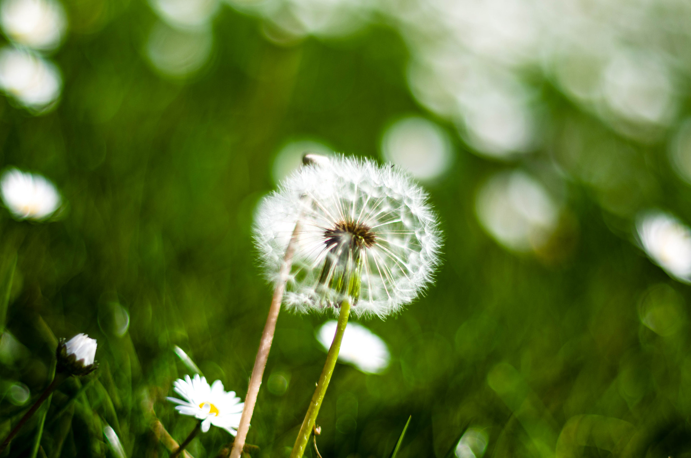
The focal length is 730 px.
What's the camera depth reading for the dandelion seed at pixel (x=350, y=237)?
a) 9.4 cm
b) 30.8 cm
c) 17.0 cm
c)
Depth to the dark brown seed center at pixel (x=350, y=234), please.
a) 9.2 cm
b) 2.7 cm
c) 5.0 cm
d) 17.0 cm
d)
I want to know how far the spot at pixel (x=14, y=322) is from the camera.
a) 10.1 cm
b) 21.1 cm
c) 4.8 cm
b)
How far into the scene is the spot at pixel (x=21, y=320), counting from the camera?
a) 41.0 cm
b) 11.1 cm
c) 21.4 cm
c)
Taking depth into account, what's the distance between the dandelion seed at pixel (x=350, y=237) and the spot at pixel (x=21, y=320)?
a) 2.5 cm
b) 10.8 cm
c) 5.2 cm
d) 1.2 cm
b)
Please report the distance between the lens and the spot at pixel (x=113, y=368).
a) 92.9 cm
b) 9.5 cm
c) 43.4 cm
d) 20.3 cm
d)
